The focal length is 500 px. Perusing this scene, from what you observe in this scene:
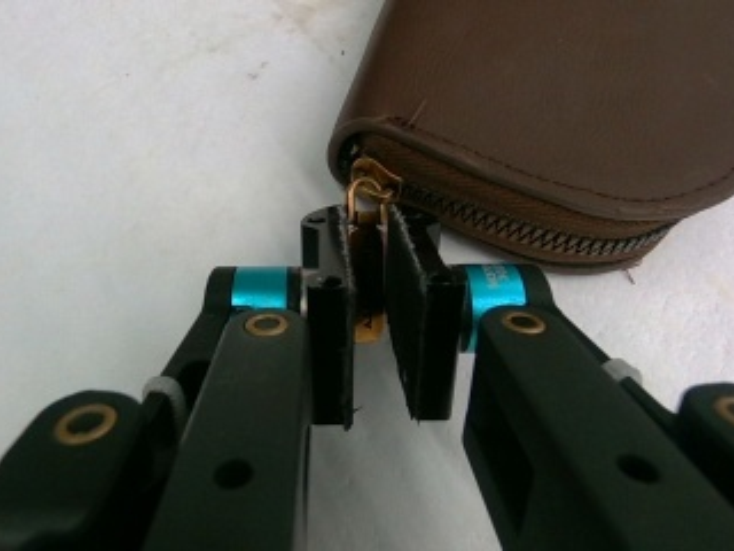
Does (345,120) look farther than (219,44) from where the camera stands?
No

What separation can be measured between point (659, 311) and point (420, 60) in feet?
0.250

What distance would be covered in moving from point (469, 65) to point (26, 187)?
4.06 inches

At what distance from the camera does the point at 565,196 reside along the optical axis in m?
0.096

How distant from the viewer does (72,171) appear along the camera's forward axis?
0.113m

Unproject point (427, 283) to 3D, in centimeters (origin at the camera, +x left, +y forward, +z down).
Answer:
(-0.8, 7.2, 0.1)

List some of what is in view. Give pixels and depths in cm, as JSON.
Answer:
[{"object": "brown leather pouch", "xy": [574, 104], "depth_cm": 10.2}]

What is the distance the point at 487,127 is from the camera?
3.84 inches

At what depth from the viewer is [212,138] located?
120mm

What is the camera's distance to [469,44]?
10.4cm

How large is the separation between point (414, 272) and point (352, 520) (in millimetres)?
48

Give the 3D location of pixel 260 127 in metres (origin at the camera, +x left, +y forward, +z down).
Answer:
(0.027, 0.123, -0.037)

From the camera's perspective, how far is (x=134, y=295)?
0.338 ft

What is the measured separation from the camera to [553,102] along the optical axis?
0.331 feet

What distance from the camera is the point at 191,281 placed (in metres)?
0.105

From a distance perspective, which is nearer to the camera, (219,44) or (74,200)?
(74,200)

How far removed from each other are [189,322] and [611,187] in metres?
0.087
